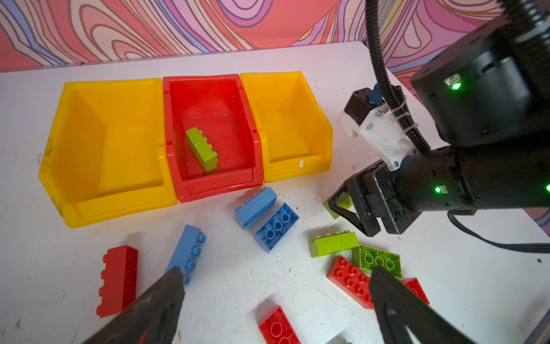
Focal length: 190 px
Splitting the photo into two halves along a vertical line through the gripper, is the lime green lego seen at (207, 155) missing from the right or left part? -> Right
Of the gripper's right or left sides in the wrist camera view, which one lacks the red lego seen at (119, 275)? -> Right
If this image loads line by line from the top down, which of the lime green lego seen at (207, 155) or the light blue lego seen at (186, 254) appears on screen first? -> The lime green lego
